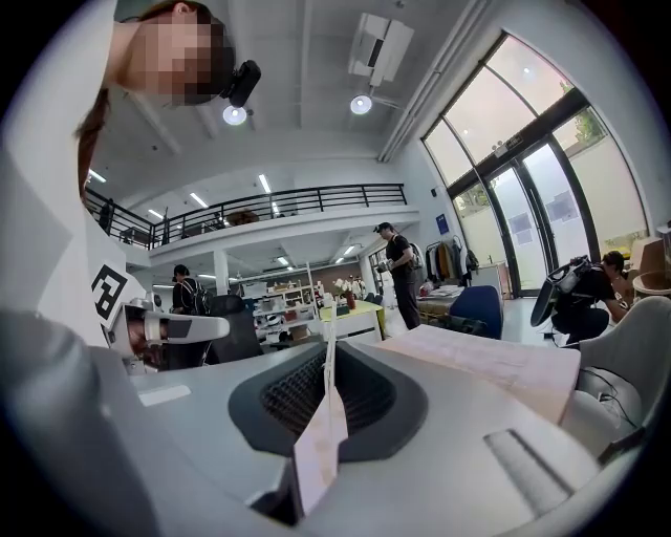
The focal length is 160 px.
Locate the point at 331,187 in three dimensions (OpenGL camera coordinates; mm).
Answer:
(-99, 2112, -4008)

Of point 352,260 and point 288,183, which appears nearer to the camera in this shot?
point 288,183

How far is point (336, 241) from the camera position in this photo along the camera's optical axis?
5.180m

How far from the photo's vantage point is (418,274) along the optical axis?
434.4 centimetres

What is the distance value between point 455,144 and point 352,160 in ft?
9.670

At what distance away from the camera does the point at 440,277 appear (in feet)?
10.386

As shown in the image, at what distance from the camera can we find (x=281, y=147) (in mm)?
3982

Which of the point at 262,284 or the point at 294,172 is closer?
the point at 262,284

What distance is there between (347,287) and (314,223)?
2336 millimetres

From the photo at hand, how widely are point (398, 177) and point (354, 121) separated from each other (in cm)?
227.6

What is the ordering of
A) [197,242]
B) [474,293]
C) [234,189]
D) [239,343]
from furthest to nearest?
1. [234,189]
2. [197,242]
3. [239,343]
4. [474,293]

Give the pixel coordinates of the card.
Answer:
(322, 435)

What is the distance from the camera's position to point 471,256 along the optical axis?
256.2 cm

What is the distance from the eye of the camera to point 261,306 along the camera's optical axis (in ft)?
11.245

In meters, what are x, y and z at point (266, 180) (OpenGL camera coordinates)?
(-2.363, 2.917, -4.827)

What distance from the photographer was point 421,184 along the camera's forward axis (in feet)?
12.112

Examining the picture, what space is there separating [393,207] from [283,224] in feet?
9.370

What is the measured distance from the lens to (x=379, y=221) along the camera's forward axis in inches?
153.05
